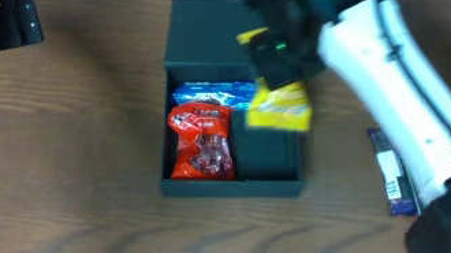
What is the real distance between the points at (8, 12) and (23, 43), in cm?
3.6
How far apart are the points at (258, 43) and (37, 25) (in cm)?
25.5
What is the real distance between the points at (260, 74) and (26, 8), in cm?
27.6
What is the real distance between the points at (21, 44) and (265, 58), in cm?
27.6
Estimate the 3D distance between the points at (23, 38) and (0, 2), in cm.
4.6
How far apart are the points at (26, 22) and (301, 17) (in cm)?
34.2
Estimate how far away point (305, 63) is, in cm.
69.2
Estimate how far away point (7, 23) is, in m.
0.693
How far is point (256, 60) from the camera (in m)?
0.716
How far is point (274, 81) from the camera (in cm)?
71.6
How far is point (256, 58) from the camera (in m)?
0.716
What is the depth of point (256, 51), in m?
0.718
